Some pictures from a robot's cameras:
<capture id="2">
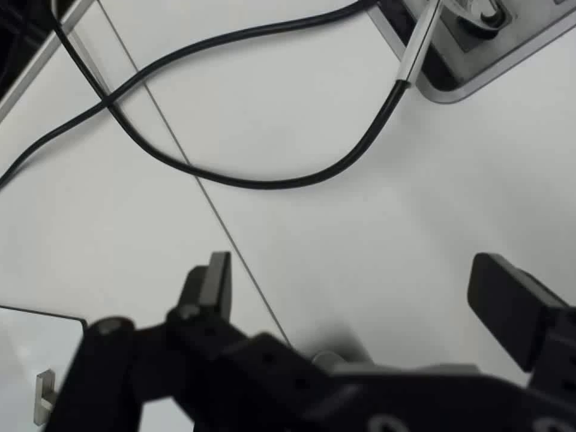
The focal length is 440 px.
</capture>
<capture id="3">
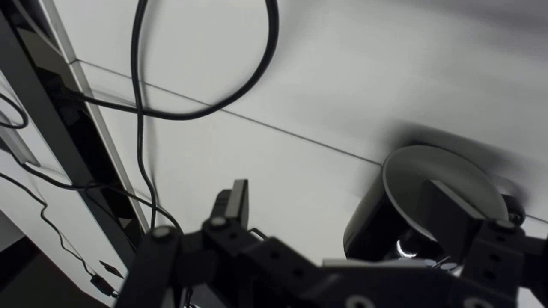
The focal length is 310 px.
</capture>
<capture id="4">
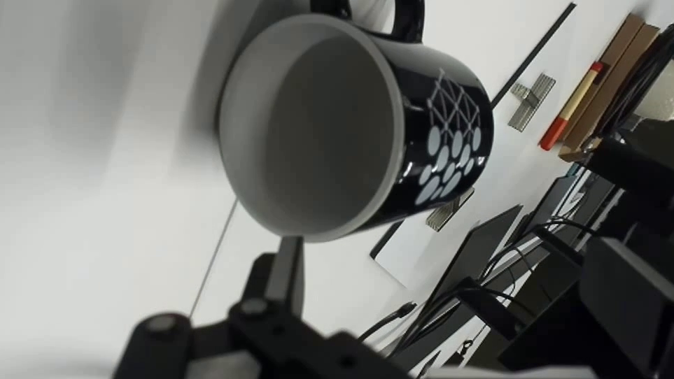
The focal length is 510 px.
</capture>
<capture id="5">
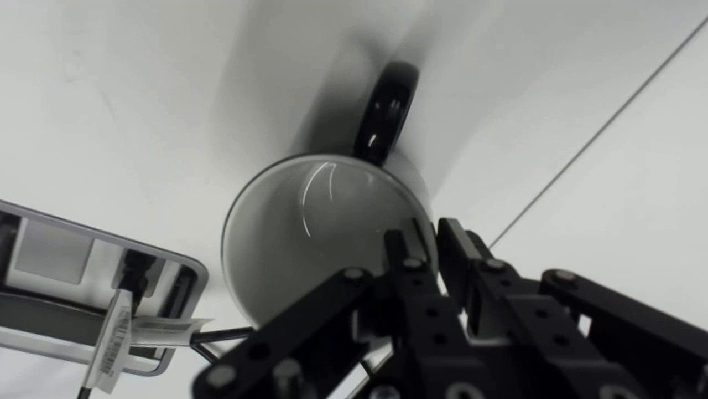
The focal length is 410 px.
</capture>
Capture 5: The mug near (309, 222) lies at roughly 25.6 centimeters from the camera.
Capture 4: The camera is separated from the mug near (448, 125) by 18.9 centimeters.
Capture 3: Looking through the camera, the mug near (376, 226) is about 22.6 centimeters away.
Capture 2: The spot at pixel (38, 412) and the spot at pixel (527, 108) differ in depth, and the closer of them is the spot at pixel (527, 108).
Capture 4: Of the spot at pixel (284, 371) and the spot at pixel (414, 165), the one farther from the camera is the spot at pixel (414, 165).
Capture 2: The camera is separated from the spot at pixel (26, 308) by 49.0 centimeters.
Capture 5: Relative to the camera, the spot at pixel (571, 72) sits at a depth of 23.3 centimeters.
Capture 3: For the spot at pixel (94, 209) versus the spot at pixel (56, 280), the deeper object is the spot at pixel (56, 280).
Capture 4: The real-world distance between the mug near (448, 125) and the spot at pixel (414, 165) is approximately 2.7 centimeters.
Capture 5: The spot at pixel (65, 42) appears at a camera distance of 20.4 centimeters.
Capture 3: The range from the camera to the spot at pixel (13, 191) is 91.5 centimeters.
